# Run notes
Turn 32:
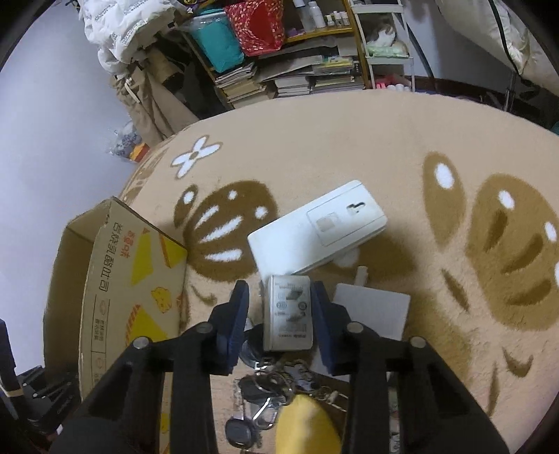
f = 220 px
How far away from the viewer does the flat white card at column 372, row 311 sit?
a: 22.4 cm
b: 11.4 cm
b: 11.4 cm

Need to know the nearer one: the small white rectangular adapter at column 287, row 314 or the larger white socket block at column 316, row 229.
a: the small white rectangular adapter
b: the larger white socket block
a: the small white rectangular adapter

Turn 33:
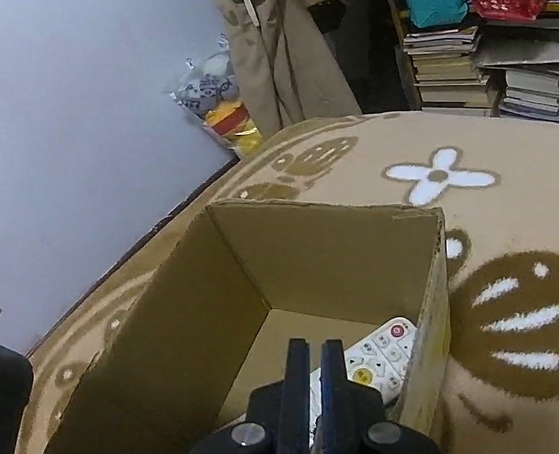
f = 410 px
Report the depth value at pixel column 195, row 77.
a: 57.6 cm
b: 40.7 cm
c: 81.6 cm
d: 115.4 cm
d: 115.4 cm

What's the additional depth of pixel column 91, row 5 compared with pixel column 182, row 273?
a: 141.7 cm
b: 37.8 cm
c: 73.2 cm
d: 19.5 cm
c: 73.2 cm

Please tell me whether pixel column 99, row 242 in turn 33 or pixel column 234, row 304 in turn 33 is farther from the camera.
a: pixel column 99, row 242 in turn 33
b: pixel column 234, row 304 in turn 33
a: pixel column 99, row 242 in turn 33

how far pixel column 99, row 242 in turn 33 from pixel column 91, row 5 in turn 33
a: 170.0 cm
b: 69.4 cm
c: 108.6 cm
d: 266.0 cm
b: 69.4 cm

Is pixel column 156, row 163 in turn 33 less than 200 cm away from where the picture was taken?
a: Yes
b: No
a: Yes

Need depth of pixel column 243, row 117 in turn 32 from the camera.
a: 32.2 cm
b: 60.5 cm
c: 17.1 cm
a: 32.2 cm

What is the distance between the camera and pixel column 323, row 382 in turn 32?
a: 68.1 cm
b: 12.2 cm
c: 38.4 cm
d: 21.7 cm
b: 12.2 cm

